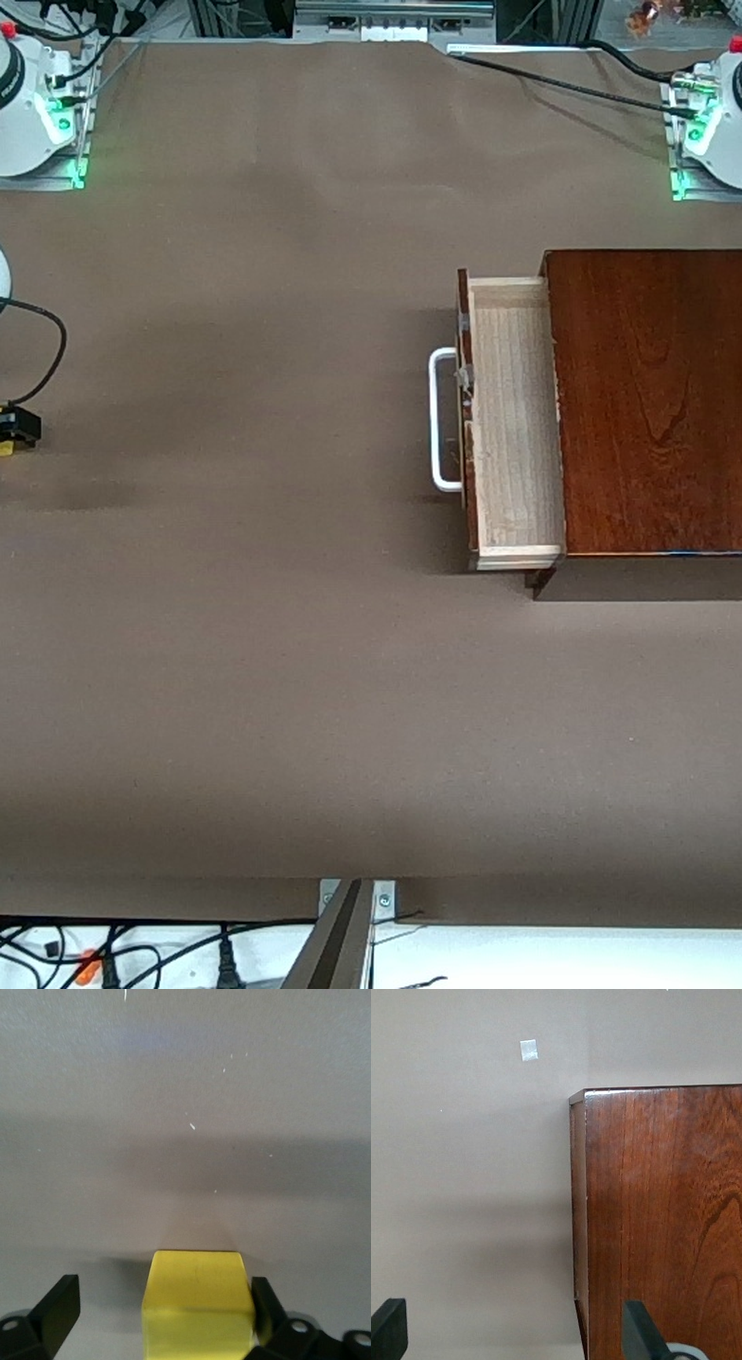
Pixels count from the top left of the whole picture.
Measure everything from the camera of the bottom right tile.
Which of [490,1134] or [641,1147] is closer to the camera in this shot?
[641,1147]

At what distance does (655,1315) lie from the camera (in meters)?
0.416

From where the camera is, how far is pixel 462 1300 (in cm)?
62.4

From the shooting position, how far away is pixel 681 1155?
38.8cm

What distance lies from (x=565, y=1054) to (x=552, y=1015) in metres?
0.062

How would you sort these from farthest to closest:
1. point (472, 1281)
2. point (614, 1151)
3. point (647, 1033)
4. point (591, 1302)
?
point (472, 1281) → point (647, 1033) → point (591, 1302) → point (614, 1151)

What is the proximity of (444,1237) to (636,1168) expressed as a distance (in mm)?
365

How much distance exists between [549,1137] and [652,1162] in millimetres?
234

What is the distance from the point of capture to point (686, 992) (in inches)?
22.11

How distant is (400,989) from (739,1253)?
585 mm

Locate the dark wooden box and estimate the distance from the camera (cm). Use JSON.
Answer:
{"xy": [706, 1224], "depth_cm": 40.1}

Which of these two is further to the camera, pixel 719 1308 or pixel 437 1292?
pixel 437 1292

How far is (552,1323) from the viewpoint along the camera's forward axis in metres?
0.638

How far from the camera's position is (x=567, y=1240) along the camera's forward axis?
24.21 inches

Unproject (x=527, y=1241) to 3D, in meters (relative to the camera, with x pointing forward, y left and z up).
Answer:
(0.612, 0.049, -0.111)

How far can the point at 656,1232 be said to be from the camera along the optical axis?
1.311 feet

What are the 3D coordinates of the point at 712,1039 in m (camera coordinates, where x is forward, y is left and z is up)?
(0.575, -0.241, 0.209)

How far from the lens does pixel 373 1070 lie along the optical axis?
55.5cm
